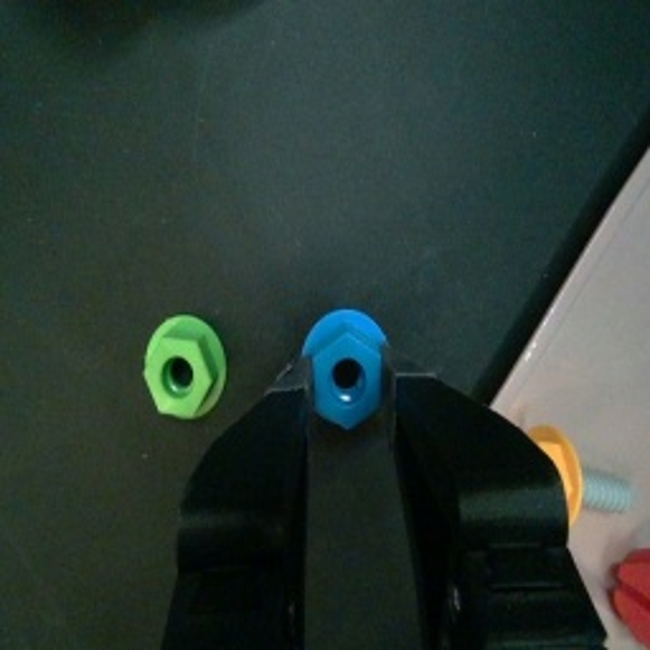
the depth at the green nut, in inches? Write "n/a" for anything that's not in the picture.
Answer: 6.6 in.
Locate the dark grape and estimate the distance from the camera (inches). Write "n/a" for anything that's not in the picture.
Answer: n/a
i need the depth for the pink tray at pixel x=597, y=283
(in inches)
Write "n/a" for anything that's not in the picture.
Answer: 6.9 in.
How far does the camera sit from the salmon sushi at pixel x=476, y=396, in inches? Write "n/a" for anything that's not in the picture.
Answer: n/a
